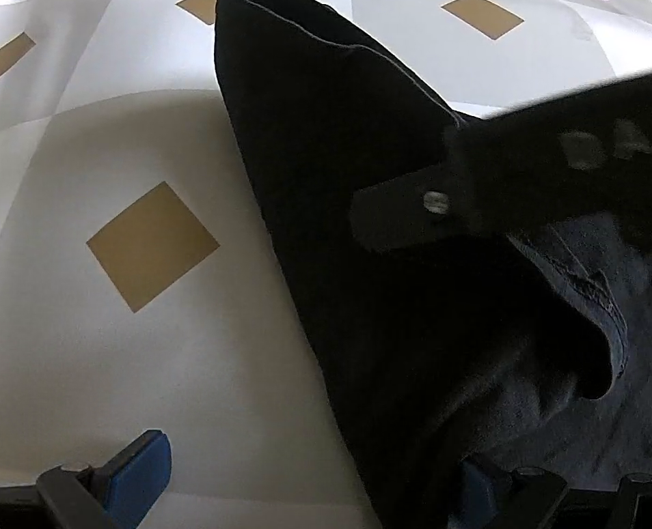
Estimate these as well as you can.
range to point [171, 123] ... 229 millimeters.
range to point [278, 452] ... 156 millimeters.
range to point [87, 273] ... 186 millimeters.
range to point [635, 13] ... 402 millimeters.
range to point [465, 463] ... 125 millimeters.
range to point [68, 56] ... 278 millimeters.
